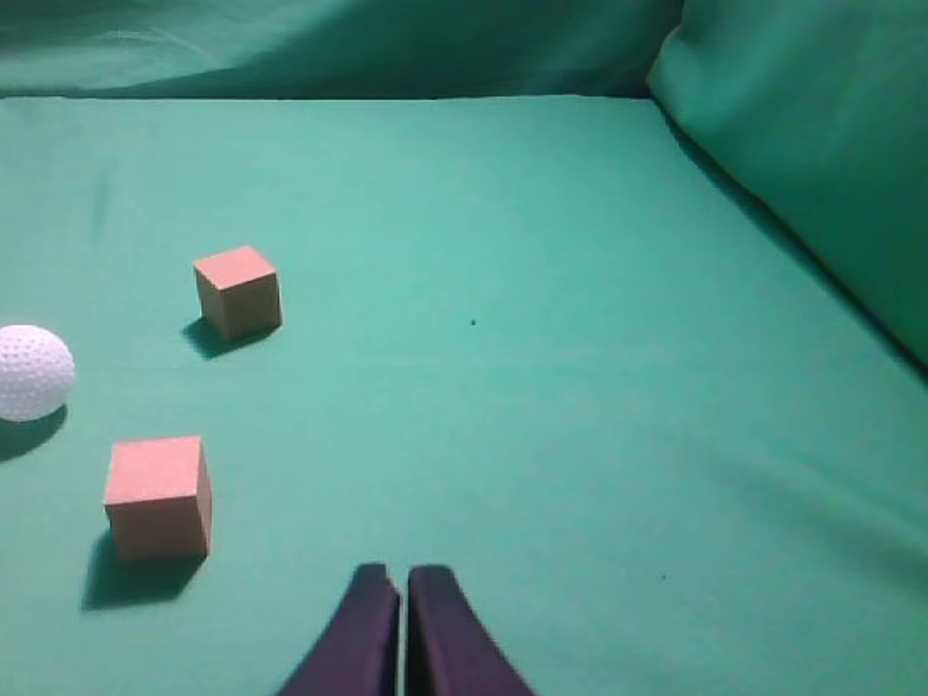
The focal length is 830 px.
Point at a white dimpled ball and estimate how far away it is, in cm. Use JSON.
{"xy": [21, 364], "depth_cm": 32.9}
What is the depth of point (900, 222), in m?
0.398
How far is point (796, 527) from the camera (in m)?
0.312
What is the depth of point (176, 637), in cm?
26.8
